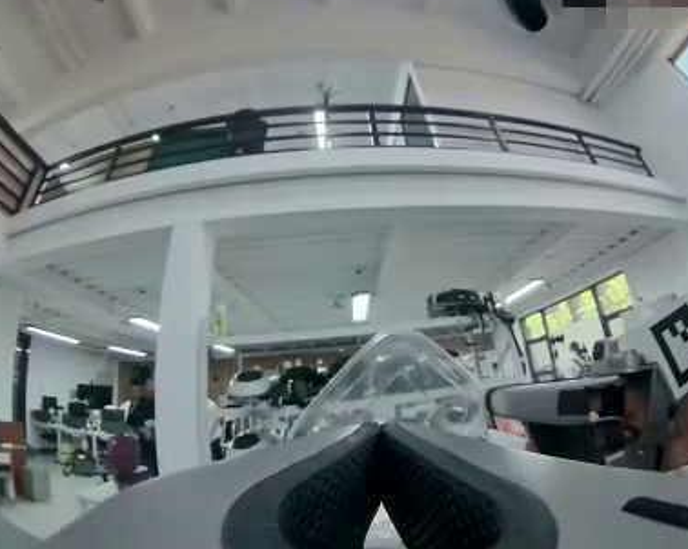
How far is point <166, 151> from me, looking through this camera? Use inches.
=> approx. 97.3 inches
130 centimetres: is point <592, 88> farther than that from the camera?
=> yes
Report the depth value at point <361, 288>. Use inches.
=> approx. 162.7 inches
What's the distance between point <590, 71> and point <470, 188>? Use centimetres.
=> approx. 490.4 centimetres
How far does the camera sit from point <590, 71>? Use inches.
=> approx. 130.2 inches
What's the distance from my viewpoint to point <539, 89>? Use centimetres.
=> approx. 332.2 centimetres
